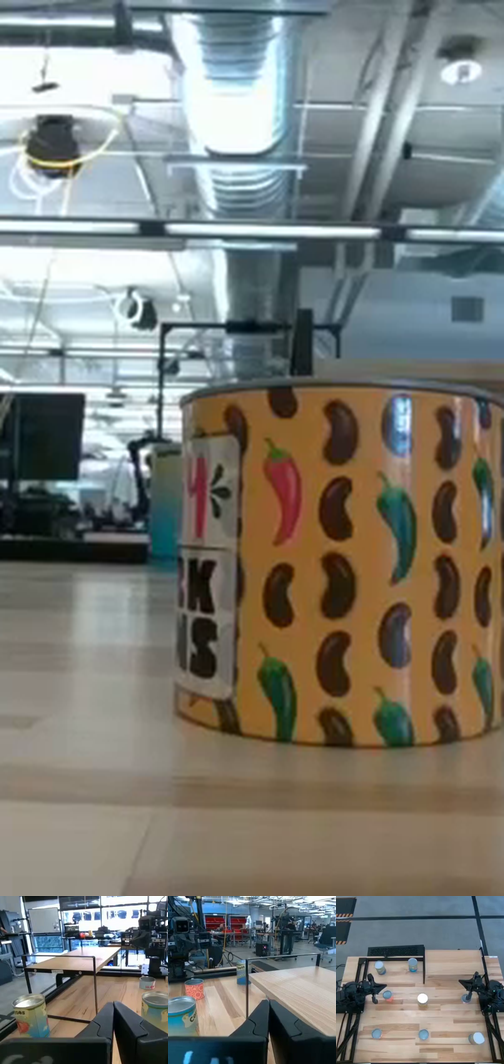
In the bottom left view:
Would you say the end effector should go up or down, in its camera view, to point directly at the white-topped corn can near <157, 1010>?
Down
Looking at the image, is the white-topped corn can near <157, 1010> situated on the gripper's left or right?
Right
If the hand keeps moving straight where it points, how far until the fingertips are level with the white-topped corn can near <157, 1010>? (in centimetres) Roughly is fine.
16 cm
